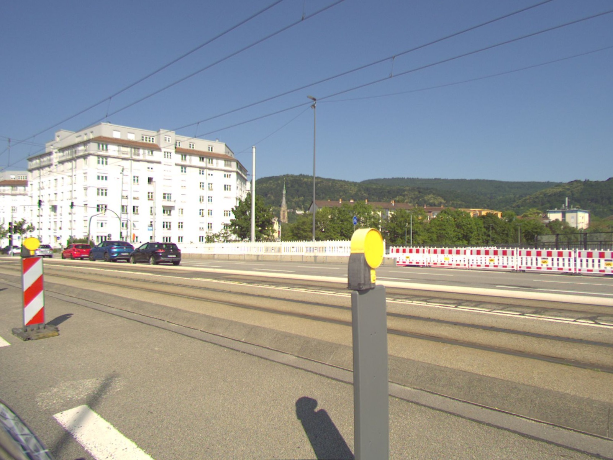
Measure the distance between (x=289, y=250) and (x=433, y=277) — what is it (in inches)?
545

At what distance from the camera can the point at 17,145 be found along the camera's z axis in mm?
20712

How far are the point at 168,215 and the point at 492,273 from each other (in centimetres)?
7062

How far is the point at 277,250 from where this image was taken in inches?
1103

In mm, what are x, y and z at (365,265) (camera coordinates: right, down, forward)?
(3488, 2011, 22483)

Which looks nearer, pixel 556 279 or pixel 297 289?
pixel 297 289

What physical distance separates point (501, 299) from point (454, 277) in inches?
282

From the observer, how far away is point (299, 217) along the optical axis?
7632cm

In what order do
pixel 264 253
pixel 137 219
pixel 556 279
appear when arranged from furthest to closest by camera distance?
pixel 137 219 > pixel 264 253 > pixel 556 279

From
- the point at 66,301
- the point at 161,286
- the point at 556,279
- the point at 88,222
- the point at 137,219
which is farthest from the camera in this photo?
the point at 137,219

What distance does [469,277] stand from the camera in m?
15.0

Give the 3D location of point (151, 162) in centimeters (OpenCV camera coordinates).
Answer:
(-3046, -1283, 7561)

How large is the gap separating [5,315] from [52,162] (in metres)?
87.6

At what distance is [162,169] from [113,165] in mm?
8890

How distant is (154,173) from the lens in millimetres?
76177

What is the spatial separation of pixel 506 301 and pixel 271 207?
2498 inches

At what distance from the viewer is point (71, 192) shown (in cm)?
7399

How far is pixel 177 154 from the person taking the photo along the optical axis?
259 ft

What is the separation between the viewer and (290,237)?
2797 inches

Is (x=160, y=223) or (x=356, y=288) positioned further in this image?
(x=160, y=223)

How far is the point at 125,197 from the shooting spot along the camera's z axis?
73.0m

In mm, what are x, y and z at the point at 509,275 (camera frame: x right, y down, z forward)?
(8657, 1870, 16178)

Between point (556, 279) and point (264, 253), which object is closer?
point (556, 279)
